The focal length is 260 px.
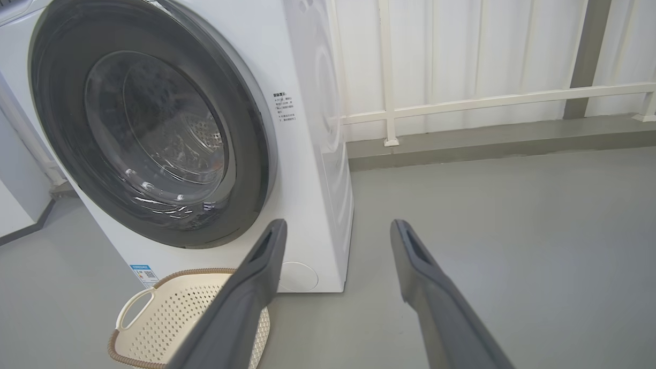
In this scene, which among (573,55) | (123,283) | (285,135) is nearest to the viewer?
(285,135)

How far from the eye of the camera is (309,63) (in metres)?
0.46

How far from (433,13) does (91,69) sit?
112.5 cm

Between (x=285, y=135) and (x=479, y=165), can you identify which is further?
(x=479, y=165)

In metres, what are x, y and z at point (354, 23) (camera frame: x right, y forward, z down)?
(0.110, 1.078, -0.665)

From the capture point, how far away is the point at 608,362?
0.40 m

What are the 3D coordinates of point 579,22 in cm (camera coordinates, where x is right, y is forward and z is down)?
(100.1, 98.9, -64.5)

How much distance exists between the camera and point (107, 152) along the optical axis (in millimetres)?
523

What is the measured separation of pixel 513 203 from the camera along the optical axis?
2.806ft

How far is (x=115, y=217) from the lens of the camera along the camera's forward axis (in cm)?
55.2

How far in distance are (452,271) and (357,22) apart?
39.20 inches

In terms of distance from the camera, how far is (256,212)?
0.47 metres

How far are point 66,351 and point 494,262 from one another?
108.7 cm

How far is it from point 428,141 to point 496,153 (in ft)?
0.97

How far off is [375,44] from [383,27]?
0.241ft

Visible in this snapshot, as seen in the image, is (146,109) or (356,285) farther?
(356,285)

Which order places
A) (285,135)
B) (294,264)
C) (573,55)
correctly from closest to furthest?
1. (285,135)
2. (294,264)
3. (573,55)

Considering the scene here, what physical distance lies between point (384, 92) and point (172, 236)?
3.207 ft

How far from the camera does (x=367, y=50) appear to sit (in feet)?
3.66

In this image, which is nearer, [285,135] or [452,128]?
[285,135]

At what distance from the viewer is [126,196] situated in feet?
1.77

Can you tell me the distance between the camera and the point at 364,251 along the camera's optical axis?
767 mm

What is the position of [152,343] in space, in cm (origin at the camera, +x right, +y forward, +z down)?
(-37.5, 55.2, 34.0)
